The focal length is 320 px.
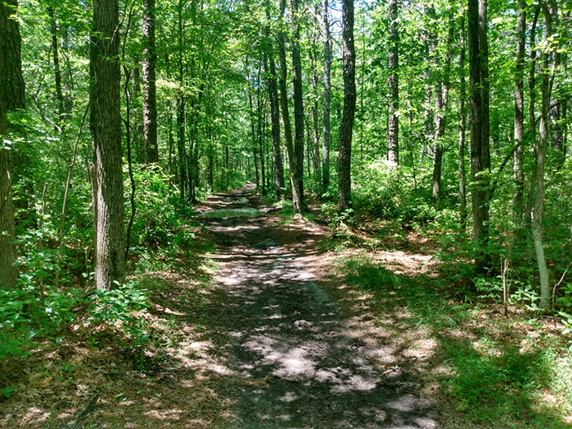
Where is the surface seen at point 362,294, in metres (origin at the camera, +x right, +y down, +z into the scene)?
(1.60, 1.69, 6.75)

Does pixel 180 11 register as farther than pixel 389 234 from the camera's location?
Yes

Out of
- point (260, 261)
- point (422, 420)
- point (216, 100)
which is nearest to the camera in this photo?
point (422, 420)

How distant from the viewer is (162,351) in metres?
4.54

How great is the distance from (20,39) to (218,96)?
64.5 feet

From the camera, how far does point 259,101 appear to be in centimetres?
2742

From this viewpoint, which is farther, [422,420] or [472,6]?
[472,6]

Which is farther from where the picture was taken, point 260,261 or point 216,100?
point 216,100

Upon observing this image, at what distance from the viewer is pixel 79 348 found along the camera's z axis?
12.5 ft

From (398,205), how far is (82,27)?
10568 millimetres

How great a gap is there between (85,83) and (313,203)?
14245 millimetres

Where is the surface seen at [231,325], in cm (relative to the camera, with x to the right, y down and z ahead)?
(-97, 196, 570)

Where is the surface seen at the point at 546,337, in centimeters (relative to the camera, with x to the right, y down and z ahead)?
(331, 156, 408)

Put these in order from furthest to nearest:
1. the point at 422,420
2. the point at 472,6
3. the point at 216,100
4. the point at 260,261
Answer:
the point at 216,100
the point at 260,261
the point at 472,6
the point at 422,420

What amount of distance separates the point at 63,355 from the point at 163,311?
6.74 ft

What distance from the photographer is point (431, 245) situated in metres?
9.76

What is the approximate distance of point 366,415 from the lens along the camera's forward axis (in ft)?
11.5

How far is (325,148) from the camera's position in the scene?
2086 cm

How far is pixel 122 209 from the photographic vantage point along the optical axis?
16.7ft

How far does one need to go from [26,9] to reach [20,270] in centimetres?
409

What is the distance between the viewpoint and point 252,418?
3506 mm

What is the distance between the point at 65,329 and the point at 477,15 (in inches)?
341

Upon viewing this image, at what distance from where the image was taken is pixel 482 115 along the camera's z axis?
6.47 meters
